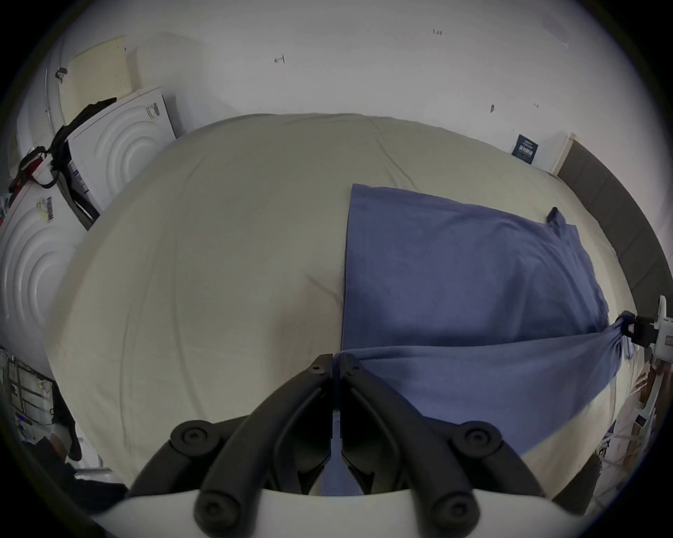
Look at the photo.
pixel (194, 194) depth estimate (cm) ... 29.3
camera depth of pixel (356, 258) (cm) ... 20.9
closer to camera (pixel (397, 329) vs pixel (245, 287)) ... pixel (397, 329)
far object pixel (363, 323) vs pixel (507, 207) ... pixel (507, 207)
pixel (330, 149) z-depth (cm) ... 37.7
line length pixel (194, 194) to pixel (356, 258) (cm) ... 32.3
